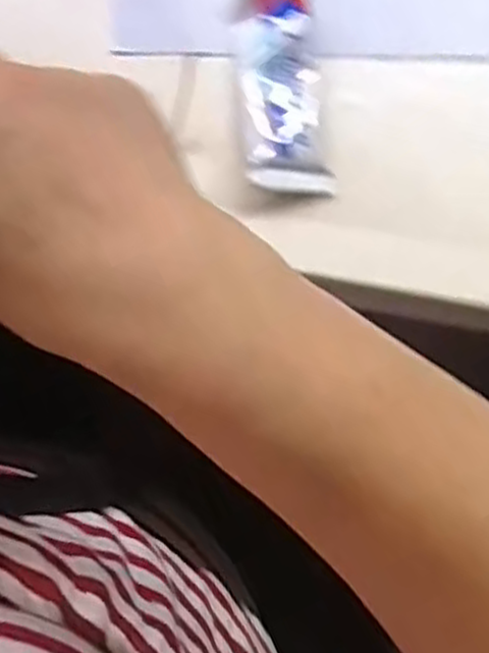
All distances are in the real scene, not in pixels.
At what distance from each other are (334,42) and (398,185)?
0.072 m

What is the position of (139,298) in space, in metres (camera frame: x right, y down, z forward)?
(-0.026, -0.007, 0.192)

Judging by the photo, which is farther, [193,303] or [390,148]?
[390,148]

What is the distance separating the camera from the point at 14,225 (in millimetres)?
196

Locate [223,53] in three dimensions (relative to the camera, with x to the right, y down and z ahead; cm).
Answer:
(-1.0, -12.6, 35.8)

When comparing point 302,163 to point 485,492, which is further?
point 302,163

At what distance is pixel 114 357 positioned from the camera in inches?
7.77

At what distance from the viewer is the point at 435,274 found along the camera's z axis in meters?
0.341

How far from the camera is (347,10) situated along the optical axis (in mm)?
356

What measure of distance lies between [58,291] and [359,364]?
77 mm

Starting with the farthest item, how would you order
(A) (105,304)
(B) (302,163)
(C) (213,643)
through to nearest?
(C) (213,643), (B) (302,163), (A) (105,304)

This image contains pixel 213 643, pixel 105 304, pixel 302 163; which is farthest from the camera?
pixel 213 643

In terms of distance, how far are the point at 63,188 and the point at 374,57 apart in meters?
0.212

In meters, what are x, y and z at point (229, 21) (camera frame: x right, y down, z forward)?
(-0.007, -0.141, 0.358)

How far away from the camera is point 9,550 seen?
0.327 metres

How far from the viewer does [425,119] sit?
35.7 cm

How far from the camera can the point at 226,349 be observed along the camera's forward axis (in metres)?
0.191

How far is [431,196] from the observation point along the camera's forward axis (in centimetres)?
34.9

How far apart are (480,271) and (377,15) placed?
0.416 feet

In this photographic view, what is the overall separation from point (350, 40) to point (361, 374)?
0.211 meters

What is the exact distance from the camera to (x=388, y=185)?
13.66 inches

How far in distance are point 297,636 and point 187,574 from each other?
8.3 cm

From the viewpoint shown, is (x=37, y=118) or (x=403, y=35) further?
(x=403, y=35)
